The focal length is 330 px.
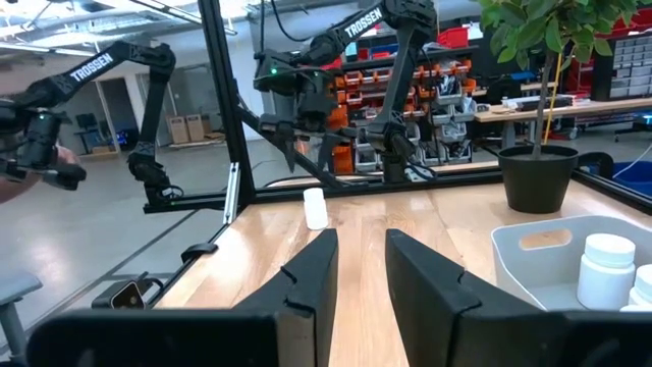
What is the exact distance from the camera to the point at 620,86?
2.07 meters

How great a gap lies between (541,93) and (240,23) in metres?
4.99

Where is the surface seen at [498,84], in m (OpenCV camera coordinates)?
(1.555, -0.909, 2.962)

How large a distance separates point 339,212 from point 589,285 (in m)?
0.44

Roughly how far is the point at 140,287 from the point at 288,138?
0.33 meters

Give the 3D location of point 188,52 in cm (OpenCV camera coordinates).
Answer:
(-202.5, -195.0, 483.8)

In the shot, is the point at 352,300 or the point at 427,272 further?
the point at 352,300

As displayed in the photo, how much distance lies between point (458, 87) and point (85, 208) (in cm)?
437.9

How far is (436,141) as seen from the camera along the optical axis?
2286 mm

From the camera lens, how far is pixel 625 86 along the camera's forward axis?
2065mm

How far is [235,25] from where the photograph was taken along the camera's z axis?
15.503 ft

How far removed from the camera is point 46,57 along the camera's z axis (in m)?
4.69

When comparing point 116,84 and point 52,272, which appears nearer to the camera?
point 52,272

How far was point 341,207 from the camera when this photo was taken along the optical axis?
2.306 feet

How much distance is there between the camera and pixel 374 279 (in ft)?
1.43

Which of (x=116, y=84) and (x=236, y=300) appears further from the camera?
(x=116, y=84)

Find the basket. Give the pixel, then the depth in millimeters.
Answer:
[556,246], 361 millimeters

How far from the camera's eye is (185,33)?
4778 millimetres
